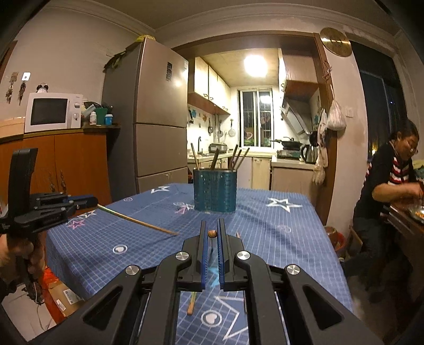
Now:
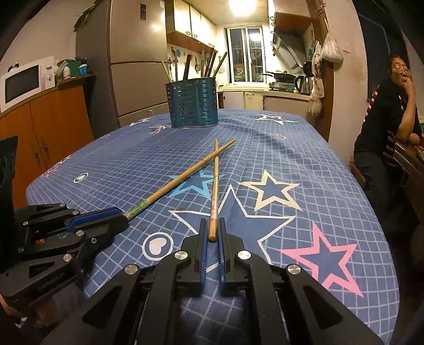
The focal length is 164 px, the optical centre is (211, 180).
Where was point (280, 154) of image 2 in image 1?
[286, 250]
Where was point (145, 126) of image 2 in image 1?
[168, 201]
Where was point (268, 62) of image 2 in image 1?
[276, 127]
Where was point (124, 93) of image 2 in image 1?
[146, 154]
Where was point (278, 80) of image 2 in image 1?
[285, 148]
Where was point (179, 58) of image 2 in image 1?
[195, 119]
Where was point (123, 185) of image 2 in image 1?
hidden
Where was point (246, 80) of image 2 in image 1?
[254, 145]
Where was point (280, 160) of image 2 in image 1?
[286, 256]
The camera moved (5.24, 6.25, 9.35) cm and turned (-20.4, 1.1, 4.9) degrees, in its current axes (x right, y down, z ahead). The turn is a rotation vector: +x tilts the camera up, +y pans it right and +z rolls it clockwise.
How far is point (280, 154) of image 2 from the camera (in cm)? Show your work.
Same point in image 1: (286, 250)
Lens distortion: too large to triangulate
Depth ~ 24.3 cm
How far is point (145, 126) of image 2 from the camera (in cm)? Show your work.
Same point in image 1: (168, 201)
Lens distortion: too large to triangulate
Depth ~ 54.2 cm
